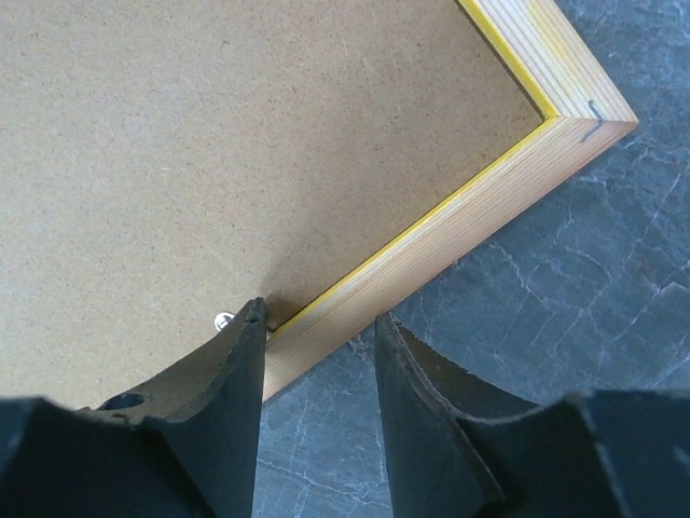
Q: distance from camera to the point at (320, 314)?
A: ~15.3cm.
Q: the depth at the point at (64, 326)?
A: ~16.2cm.
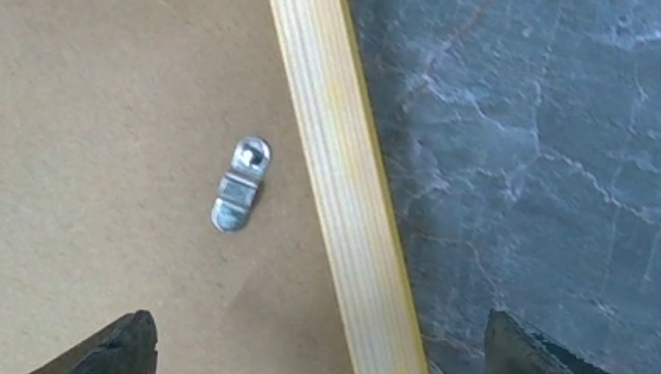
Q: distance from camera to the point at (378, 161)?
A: ~17.2cm.
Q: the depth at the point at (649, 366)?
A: ~17.4cm.
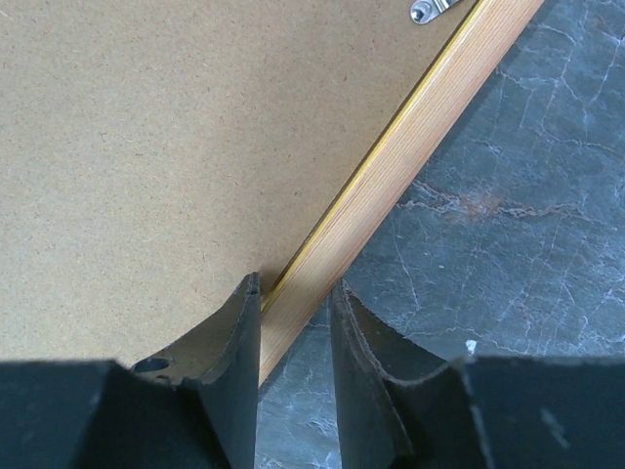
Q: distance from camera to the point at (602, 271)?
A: ~16.3cm.
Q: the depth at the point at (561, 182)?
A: ~15.6cm.
